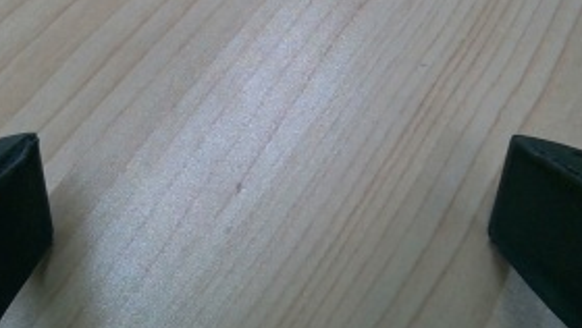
Q1. What's the extra depth of the spot at 300,17 beyond the spot at 443,322, in centimetres? Format: JSON
A1. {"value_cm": 2.3}

Q2. From this vantage point, how far off is the spot at 258,162, in centimetres? Format: JSON
A2. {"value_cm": 10.5}

Q3. How far off is the spot at 443,322 from the spot at 300,17, in centimetres? Format: JSON
A3. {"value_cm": 8.1}

